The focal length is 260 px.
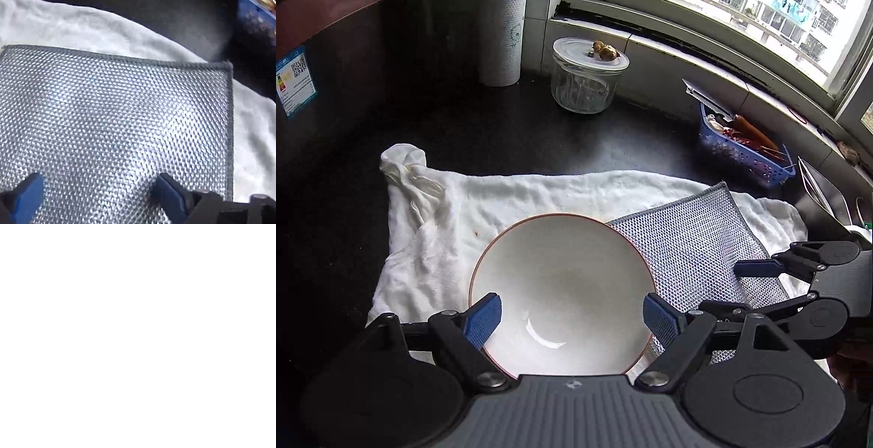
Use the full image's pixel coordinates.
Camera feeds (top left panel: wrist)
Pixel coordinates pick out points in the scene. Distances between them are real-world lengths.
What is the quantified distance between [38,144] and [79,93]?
5.0 cm

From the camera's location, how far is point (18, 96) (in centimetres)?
18.5

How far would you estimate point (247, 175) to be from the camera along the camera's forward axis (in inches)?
6.83

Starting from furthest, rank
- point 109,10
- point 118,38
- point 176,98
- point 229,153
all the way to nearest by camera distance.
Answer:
1. point 109,10
2. point 118,38
3. point 176,98
4. point 229,153

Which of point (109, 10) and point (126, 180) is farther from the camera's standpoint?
point (109, 10)

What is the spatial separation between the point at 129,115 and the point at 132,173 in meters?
0.04

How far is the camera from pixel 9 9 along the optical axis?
0.779 ft

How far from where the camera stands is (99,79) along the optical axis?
0.664ft

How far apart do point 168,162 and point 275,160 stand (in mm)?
84

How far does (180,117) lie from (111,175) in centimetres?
6.5

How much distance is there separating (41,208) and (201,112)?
5.15 inches

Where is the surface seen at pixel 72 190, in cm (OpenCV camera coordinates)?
(-3.9, 4.8, 15.5)

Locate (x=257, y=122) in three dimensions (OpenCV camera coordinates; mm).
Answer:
(94, 8, 194)

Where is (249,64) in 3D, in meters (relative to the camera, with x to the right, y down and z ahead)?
(0.106, -0.044, 0.233)

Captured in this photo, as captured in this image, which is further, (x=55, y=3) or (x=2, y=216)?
(x=55, y=3)

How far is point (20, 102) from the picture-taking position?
0.18 m

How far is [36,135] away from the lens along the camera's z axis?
171 millimetres

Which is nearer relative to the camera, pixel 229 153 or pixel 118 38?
pixel 229 153

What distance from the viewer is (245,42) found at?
238 mm

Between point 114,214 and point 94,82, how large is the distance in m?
0.10

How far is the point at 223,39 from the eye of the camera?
24.8 cm

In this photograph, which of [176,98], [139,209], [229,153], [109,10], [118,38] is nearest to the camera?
[139,209]

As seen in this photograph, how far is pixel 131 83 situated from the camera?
0.20m
